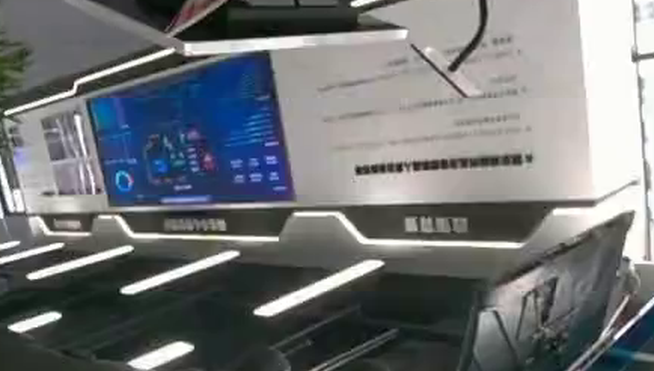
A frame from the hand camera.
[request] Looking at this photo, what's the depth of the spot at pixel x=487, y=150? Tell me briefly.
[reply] Somewhere near 5.14 m.
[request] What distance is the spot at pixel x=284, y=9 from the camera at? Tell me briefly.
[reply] About 1.02 m from the camera.
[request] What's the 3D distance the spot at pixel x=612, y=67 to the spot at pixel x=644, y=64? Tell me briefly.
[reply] It comes to 0.49 m.
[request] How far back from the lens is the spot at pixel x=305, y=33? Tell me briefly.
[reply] 1.03 m.
